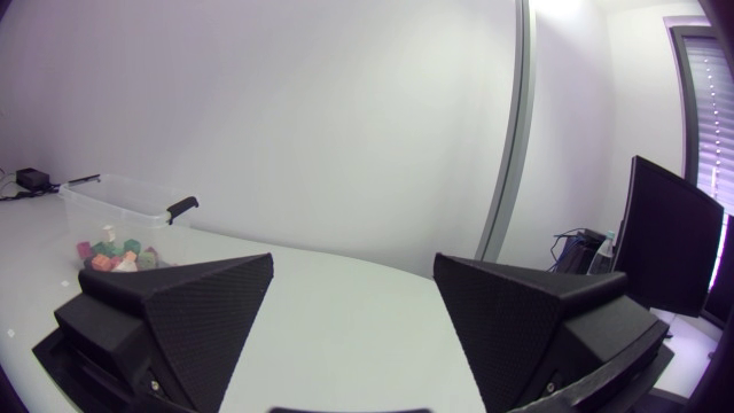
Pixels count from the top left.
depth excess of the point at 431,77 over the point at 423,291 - 0.12m
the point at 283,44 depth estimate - 0.66m
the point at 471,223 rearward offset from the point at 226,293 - 0.84m
